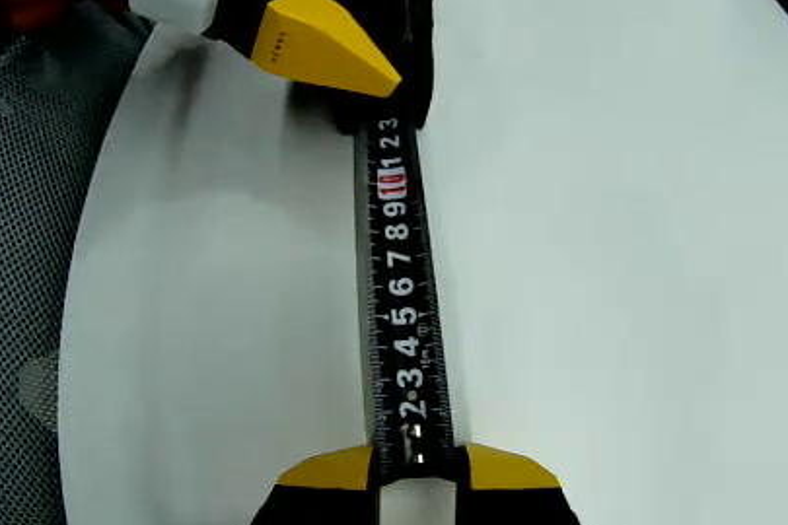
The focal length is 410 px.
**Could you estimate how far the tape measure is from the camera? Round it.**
Roughly 12 centimetres.

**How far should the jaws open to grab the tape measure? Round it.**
Something like 2 centimetres.

